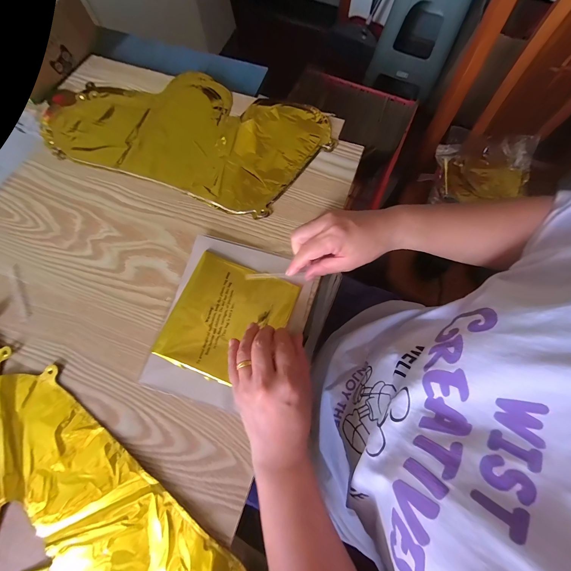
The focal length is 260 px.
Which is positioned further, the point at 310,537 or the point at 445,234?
the point at 445,234

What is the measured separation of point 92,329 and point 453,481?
15.11 inches

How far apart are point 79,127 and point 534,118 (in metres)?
1.191

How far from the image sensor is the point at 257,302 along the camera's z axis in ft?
1.033

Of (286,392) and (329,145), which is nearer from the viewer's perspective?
(286,392)

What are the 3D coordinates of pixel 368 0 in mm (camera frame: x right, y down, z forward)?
(504, -1729, 1549)

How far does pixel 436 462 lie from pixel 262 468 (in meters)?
0.146

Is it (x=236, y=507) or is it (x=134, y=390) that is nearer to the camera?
(x=236, y=507)

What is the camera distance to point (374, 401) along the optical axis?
0.949 ft

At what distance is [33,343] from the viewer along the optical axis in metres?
0.313

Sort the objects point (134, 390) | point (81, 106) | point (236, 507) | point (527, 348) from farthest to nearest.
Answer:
point (81, 106) → point (134, 390) → point (236, 507) → point (527, 348)

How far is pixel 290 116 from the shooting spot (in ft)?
1.310

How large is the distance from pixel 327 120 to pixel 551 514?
46.9cm

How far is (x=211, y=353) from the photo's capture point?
301 mm

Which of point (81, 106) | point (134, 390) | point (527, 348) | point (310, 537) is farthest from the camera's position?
point (81, 106)

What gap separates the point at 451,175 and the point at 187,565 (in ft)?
2.903

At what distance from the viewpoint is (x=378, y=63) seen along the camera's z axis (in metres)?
1.453

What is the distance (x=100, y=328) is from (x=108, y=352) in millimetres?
33

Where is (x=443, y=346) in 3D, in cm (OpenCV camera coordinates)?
(13.1, 5.0, 21.1)

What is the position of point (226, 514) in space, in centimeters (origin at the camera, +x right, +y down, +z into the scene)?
(-6.0, 23.2, 25.8)

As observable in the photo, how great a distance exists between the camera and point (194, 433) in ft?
0.923

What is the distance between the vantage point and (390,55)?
137.3cm

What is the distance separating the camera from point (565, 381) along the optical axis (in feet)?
0.478
